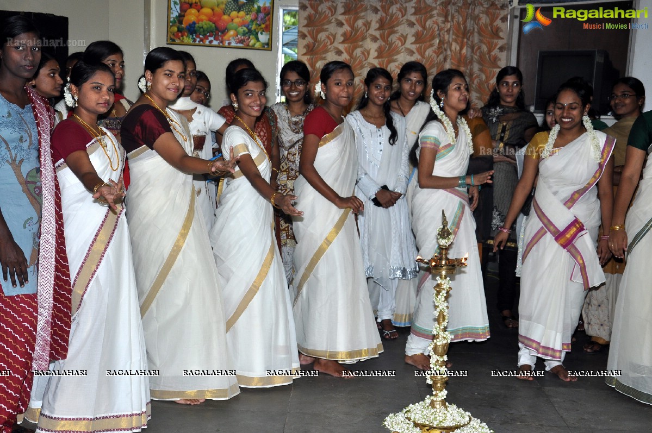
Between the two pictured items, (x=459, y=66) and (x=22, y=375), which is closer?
(x=22, y=375)

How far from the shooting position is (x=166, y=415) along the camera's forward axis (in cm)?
313

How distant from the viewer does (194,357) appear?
3.27 metres

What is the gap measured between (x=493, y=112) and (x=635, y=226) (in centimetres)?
175

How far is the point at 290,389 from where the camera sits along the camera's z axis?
11.5ft

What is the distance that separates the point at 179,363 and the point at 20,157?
1228 millimetres

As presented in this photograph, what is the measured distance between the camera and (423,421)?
2.59 metres

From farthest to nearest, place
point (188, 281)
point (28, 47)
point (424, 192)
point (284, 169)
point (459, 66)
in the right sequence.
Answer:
1. point (459, 66)
2. point (284, 169)
3. point (424, 192)
4. point (188, 281)
5. point (28, 47)

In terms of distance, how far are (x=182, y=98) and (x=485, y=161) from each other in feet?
6.92

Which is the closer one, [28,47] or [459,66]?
[28,47]

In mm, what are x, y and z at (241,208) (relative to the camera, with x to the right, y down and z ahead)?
(-451, -41, 3518)

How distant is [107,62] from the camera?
3.89 metres

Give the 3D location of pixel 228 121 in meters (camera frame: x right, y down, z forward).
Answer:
(-0.65, -0.63, 4.37)

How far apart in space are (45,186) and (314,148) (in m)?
1.50

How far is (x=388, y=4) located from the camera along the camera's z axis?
6.50 metres

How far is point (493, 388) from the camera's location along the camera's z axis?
3.67 meters

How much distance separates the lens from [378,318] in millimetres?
4762

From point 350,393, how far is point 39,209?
180 centimetres

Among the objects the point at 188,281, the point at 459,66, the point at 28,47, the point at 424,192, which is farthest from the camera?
the point at 459,66

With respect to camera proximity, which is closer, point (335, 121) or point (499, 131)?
point (335, 121)

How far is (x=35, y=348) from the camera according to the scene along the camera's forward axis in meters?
2.78

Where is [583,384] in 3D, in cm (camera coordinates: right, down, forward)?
(147, 96, 377)

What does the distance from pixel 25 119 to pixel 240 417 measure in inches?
65.1
